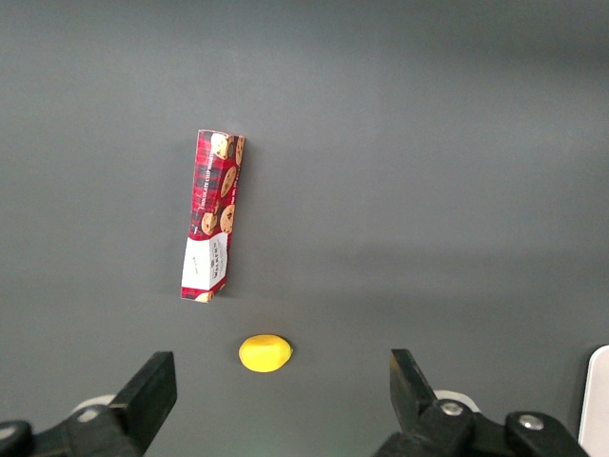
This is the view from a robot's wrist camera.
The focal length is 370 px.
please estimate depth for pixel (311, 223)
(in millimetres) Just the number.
566
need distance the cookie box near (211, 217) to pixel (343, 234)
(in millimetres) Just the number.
200
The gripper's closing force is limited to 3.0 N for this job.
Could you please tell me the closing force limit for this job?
3.0 N.
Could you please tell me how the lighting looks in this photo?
Soft and fairly dim.
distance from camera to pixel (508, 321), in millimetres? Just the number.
603
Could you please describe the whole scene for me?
A red plaid box with cookie pictures and a small yellow lemon-like object rest on a plain grey surface. Two black gripper fingers reach in from the bottom edge, and part of a pale object with a rounded corner shows at the right.
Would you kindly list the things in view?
There is a red plaid cookie box, a yellow lemon-like object, black gripper parts and a partly visible pale object.
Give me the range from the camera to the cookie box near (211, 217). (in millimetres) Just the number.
488
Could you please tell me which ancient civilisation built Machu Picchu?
Machu Picchu was built by the Inca civilisation in the fifteenth century.
